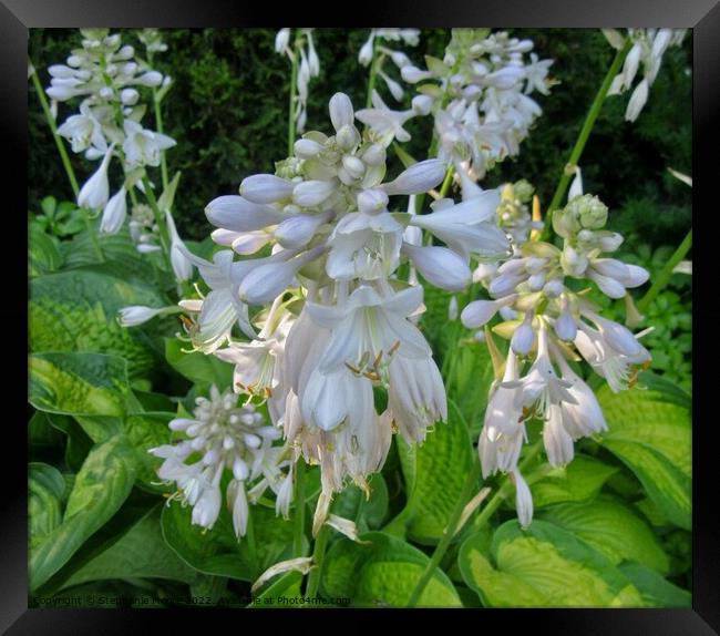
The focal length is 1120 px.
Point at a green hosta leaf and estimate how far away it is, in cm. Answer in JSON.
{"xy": [543, 570], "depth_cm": 69.9}
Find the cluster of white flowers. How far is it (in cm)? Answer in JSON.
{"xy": [338, 296], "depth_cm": 45.6}
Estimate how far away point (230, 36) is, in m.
0.802
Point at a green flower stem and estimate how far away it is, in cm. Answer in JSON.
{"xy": [585, 135], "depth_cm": 67.4}
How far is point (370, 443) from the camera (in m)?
0.466
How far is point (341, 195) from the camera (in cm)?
46.4
